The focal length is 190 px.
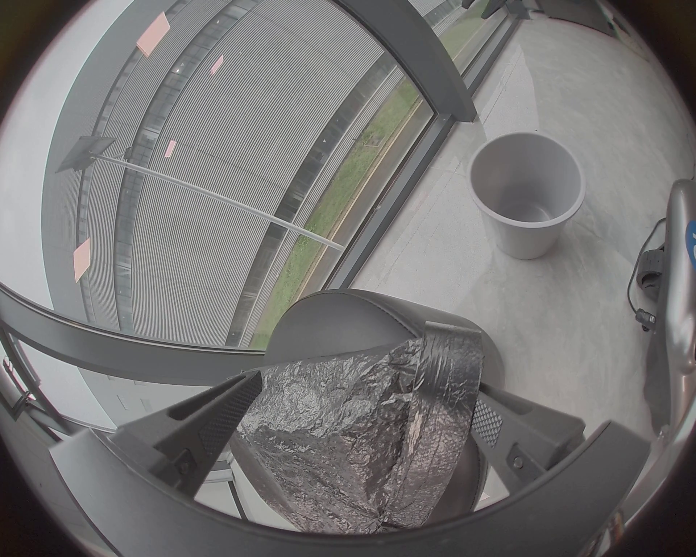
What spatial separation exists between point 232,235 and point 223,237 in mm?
27

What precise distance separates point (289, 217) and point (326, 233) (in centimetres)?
15.7

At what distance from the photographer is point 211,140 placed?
34.9cm

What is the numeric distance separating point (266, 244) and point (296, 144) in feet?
1.077

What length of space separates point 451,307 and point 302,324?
0.444 meters

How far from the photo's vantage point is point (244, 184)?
46.1 cm

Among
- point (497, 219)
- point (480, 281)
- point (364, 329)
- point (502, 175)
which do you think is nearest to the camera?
point (364, 329)

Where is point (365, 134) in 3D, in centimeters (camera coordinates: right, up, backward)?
(6.1, 49.0, -54.1)

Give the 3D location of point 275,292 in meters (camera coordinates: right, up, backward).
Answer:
(-0.287, -0.055, -0.719)

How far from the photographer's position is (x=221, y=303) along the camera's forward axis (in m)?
0.609

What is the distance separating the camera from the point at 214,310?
0.605m

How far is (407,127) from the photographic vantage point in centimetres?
58.6

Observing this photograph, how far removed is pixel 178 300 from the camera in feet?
1.680

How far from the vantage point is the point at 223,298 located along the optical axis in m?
0.603

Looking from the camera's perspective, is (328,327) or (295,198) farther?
(295,198)

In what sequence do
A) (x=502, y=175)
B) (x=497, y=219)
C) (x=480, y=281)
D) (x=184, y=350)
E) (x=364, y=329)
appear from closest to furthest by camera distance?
(x=364, y=329) → (x=497, y=219) → (x=502, y=175) → (x=480, y=281) → (x=184, y=350)

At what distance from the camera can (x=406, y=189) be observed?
0.655 meters

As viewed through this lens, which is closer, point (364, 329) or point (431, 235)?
point (364, 329)

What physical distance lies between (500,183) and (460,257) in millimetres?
232

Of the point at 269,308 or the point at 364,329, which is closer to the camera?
the point at 364,329

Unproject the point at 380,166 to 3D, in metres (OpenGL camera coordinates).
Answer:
(0.120, 0.423, -0.637)

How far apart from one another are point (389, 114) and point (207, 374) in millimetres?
1189

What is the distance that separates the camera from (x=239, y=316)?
2.218ft
